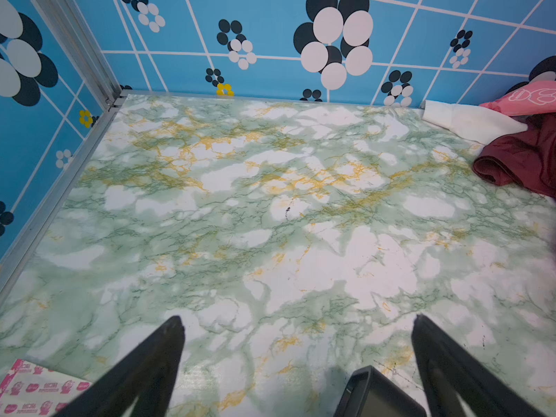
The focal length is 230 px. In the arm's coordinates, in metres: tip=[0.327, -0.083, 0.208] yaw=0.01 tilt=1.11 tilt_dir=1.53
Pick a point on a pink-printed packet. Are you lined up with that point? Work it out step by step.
Pink-printed packet: at (39, 386)
Where the gripper would land if it went straight down: (275, 363)
Gap right in the picture ~ -0.223 m
Gap up in the picture ~ -0.015 m
Picture right, in the arm's axes = (cos(yaw), sin(yaw)) = (cos(0.01), sin(0.01)) = (1.000, 0.010)
Picture up, in the arm's axes = (-sin(yaw), cos(yaw)) = (-0.010, 1.000)
Move = gap right * picture right + gap up * picture up = -0.223 * (1.000, 0.010) + (-0.015) * (-0.010, 1.000) = (-0.223, -0.017) m
Goal = tip + move = (0.327, -0.083) + (-0.223, -0.017) = (0.104, -0.100) m
Distance to move = sqrt((-0.223)**2 + (-0.017)**2) = 0.224 m
Lined up (within 0.02 m)? 0.224 >= 0.02, so no
